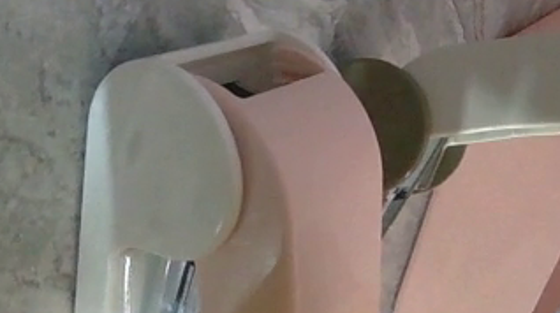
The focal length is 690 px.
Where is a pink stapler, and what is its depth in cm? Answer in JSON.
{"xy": [228, 257], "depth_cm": 8.6}
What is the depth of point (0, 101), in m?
0.081
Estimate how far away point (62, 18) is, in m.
0.082
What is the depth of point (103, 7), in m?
0.086
